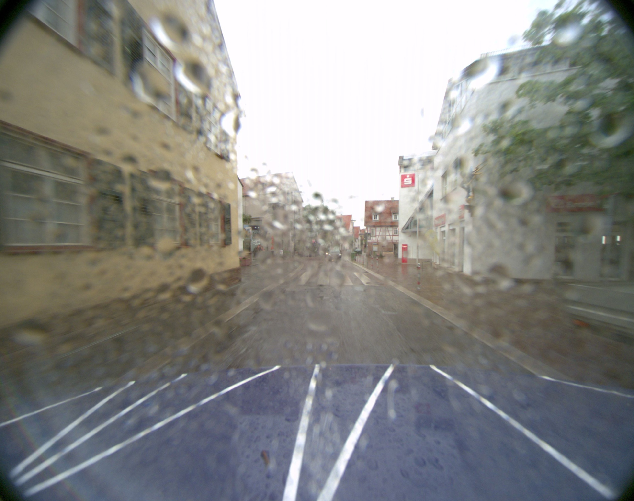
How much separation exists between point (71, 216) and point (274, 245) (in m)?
36.7

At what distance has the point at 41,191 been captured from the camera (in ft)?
12.3

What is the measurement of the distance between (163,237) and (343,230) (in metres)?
75.7

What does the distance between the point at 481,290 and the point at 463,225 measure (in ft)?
11.3

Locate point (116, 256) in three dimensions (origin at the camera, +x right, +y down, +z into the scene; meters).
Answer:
(-3.59, 0.05, 3.95)

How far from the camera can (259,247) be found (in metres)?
38.7

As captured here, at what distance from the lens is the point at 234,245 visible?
8.83m

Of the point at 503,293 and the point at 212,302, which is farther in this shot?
the point at 503,293

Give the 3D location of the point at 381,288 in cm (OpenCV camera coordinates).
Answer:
(248, 138, 869)

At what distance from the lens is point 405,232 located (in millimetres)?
21285

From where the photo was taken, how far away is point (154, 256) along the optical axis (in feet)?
16.0

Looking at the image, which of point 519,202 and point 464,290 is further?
point 464,290

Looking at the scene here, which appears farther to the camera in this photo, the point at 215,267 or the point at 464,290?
the point at 464,290

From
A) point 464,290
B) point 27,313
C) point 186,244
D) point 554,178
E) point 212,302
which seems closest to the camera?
point 27,313

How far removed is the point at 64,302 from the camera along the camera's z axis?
326cm

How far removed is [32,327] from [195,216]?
4.01m

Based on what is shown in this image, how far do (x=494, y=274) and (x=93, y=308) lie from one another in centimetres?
1274

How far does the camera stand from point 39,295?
9.84 ft

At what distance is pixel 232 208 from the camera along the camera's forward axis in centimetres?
874

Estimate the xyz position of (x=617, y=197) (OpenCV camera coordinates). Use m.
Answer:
(9.00, -1.68, 6.69)

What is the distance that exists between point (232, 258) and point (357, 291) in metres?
4.92

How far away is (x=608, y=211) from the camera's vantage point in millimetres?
6304

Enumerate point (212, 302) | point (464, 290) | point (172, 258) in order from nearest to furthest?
point (172, 258), point (212, 302), point (464, 290)
